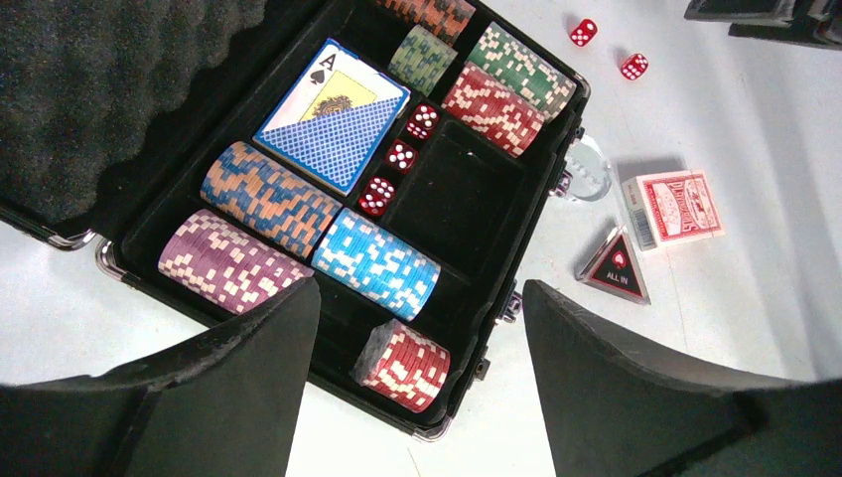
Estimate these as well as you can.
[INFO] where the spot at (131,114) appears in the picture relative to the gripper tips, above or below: above
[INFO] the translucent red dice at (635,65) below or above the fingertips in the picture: above
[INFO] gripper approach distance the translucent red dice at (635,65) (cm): 30.8
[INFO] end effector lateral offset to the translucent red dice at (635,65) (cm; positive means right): +20.9
